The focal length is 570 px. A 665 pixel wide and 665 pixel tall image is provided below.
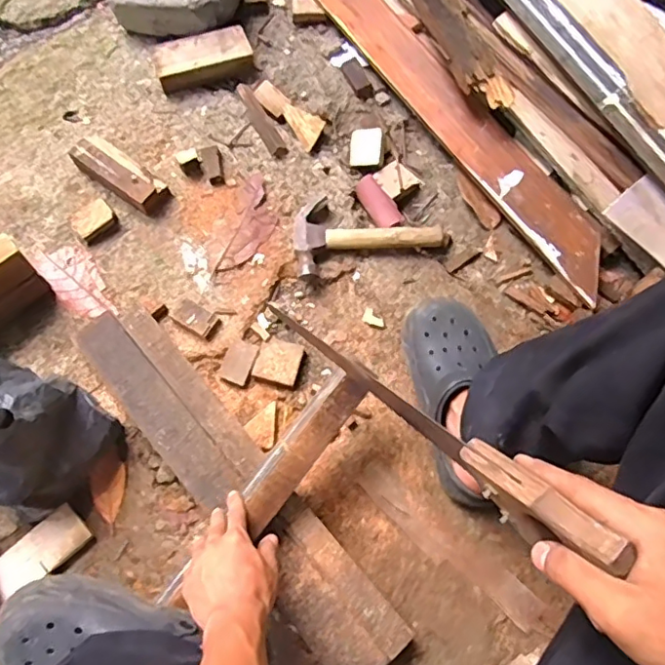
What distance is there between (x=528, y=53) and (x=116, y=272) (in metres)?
0.707

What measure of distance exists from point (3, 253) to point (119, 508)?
35.8 cm

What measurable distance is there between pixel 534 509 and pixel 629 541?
0.052 meters

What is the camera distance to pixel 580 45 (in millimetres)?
829

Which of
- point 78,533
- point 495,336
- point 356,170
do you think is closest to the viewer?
point 78,533

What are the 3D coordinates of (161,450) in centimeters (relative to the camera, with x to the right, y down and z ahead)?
(-21.6, 15.0, 72.3)

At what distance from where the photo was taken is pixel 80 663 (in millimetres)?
477

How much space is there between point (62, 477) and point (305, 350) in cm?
34.9

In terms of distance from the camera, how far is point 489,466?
37.1cm

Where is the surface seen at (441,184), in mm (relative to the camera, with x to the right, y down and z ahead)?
(170, -231, 895)

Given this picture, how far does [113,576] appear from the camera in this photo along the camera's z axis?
72.4 centimetres

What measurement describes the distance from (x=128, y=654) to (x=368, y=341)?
1.564 feet

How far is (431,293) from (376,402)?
0.179 metres

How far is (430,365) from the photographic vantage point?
0.743 metres

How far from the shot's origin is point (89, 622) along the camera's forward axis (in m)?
0.554

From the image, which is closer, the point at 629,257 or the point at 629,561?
the point at 629,561

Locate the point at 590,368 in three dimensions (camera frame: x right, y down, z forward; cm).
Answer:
(21.6, 3.0, 48.0)

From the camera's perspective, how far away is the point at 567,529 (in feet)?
1.074

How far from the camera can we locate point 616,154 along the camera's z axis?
83.1 centimetres

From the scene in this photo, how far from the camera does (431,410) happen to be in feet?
2.374

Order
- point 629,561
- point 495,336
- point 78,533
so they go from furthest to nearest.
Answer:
point 495,336 > point 78,533 > point 629,561

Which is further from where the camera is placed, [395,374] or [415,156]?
[415,156]

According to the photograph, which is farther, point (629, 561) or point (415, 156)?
point (415, 156)
